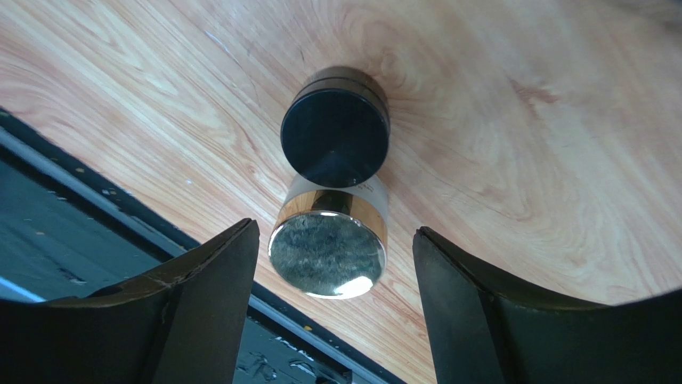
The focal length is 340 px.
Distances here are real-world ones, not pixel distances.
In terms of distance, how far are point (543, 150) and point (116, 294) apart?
17.9 centimetres

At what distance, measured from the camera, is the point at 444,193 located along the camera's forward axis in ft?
0.61

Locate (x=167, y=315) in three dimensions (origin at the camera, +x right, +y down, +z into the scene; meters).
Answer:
(-0.035, 0.026, 0.071)

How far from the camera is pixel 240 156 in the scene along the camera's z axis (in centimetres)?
18.8

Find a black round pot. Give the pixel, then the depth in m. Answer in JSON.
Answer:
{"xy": [336, 126], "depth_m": 0.136}

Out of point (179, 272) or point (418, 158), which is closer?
point (179, 272)

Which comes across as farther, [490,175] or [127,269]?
[127,269]

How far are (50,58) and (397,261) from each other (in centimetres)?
21.7

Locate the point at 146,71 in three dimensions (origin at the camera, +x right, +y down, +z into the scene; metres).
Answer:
(-0.093, -0.058, 0.167)

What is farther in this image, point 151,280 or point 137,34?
point 137,34

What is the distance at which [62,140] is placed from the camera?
0.646 feet

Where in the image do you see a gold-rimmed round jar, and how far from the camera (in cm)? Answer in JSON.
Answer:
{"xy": [327, 240], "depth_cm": 15.2}

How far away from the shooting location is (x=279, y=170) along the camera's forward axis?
0.19 metres

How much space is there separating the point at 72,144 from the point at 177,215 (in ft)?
0.23

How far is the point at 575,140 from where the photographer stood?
0.526 ft

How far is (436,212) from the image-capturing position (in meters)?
0.19

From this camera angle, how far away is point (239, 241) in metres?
0.12

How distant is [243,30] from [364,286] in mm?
129

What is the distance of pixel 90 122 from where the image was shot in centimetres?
18.8
